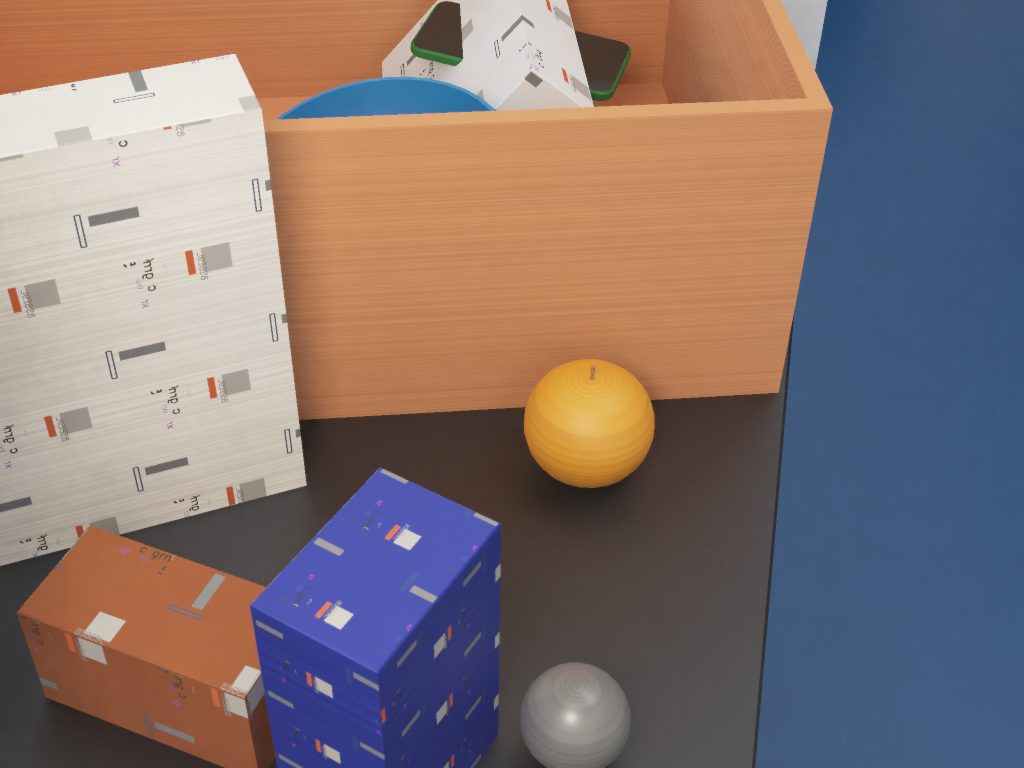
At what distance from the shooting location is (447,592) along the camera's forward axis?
0.630 m

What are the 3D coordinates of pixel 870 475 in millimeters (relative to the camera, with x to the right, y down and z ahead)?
(449, 114, 1818)

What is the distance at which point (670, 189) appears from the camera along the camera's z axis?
0.847 meters

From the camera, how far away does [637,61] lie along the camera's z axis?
1.233 meters

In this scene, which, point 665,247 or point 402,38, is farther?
point 402,38

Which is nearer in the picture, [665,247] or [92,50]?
[665,247]

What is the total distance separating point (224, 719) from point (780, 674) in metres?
0.990

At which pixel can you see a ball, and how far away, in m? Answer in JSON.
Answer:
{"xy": [575, 717], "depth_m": 0.718}

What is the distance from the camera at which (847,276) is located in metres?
2.110

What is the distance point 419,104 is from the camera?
100.8 cm

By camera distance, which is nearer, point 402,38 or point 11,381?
point 11,381

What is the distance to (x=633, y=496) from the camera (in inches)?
35.38

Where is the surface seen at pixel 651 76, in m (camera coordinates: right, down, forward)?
(0.119, -0.263, 1.244)

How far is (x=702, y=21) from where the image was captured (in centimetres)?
108.1

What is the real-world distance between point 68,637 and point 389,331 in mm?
276

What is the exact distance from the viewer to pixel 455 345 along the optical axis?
913 mm

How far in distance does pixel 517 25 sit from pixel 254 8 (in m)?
0.261

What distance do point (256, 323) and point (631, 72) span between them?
0.551 metres
